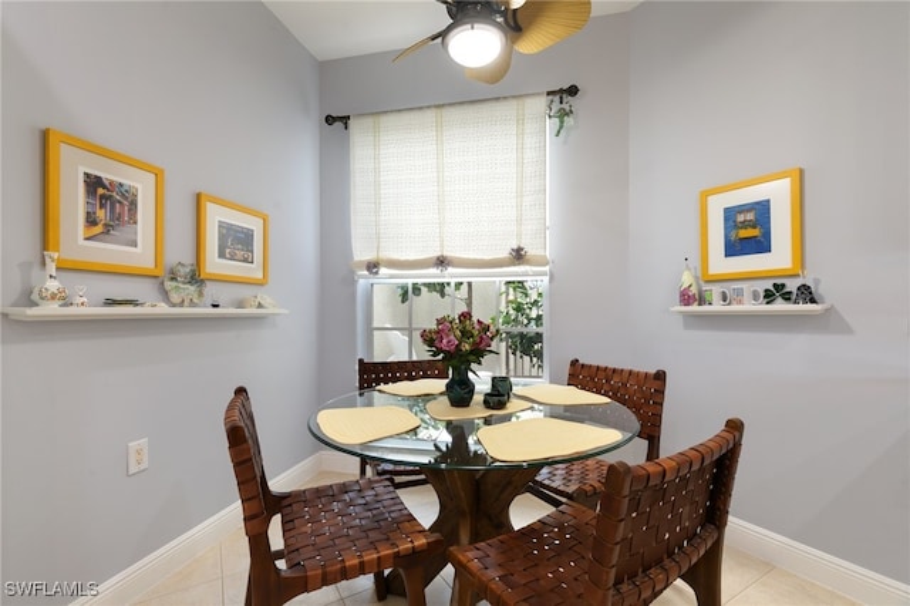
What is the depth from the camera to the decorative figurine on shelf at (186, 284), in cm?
189.3
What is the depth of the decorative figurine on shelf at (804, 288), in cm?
179.6
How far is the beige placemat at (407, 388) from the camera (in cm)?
196.2
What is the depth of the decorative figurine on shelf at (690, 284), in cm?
220.5
